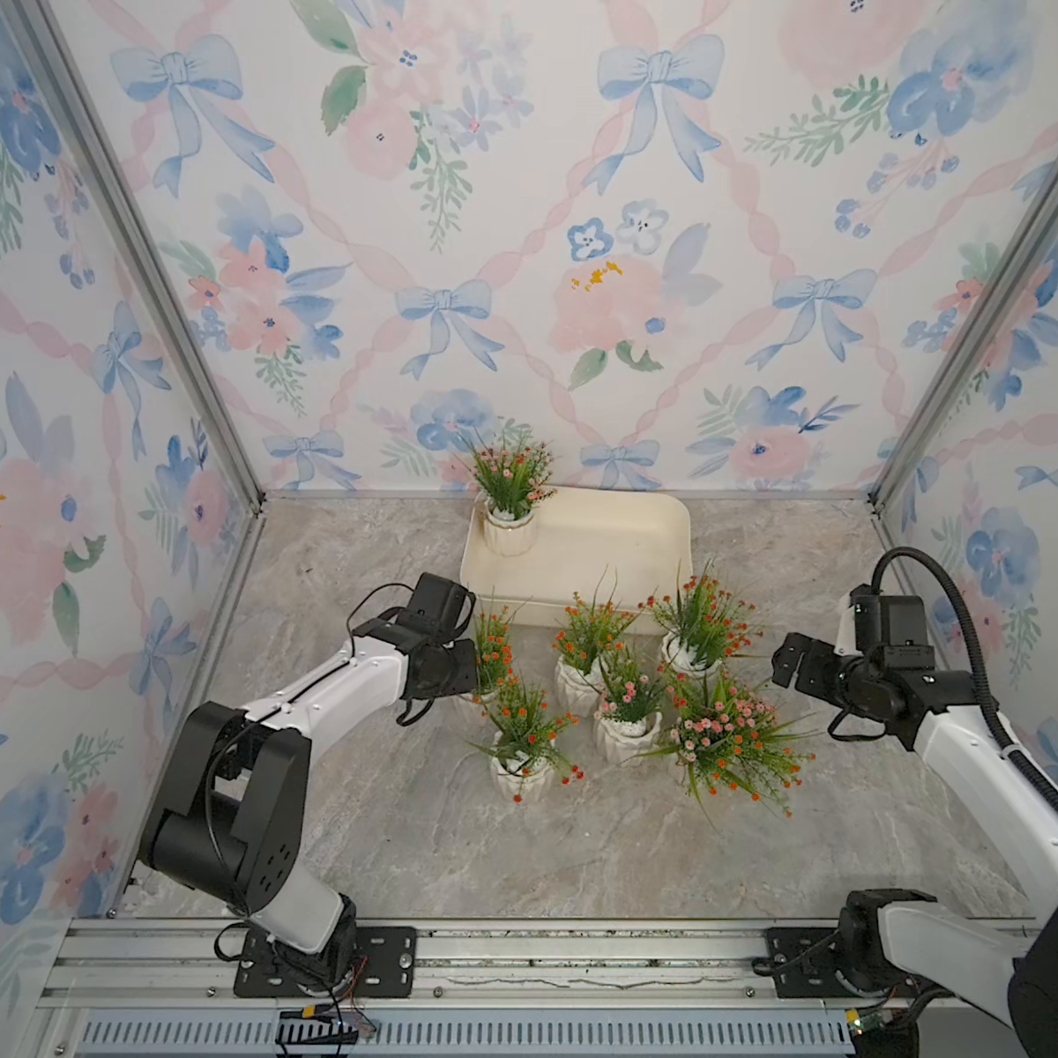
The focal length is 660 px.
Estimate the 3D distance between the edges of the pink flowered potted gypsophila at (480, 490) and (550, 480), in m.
0.12
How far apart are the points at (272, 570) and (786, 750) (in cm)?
84.6
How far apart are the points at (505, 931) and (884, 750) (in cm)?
57.4
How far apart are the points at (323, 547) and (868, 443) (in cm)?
99.8
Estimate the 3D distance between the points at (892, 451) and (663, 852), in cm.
83.3
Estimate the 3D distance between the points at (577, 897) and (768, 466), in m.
0.82
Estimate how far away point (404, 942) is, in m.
0.77
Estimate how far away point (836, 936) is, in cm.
76.8
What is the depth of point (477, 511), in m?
1.10
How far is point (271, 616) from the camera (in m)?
1.07
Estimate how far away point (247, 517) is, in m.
1.26
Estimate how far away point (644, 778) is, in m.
0.90
